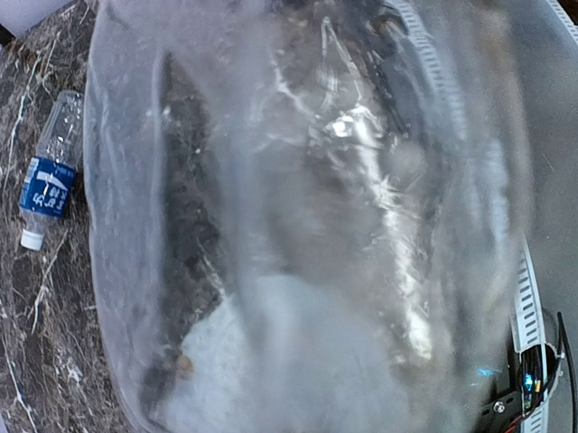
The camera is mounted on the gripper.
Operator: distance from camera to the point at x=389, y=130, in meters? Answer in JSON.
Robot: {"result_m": 0.311}
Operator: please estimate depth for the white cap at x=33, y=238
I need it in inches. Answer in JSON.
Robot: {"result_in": 12.1}
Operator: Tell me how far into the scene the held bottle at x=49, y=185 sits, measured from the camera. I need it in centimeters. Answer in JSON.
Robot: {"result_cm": 30.3}
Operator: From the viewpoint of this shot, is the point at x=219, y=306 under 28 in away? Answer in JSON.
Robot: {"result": true}
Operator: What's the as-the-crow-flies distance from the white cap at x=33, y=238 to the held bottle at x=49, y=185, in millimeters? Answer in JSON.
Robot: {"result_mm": 73}
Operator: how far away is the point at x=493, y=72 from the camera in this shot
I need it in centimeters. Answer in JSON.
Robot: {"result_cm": 33.1}
